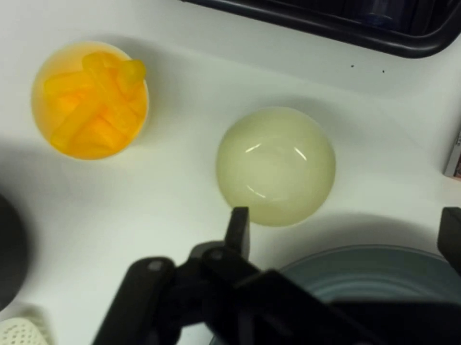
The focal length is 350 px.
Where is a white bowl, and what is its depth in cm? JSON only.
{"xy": [59, 62], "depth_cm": 24.1}
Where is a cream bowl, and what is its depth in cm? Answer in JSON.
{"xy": [275, 167], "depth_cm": 28.0}
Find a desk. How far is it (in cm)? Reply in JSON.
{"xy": [158, 201], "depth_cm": 28.5}
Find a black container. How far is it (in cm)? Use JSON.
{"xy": [331, 29], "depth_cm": 23.6}
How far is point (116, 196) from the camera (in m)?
0.28
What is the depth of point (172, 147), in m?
0.28
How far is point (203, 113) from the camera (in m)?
0.28
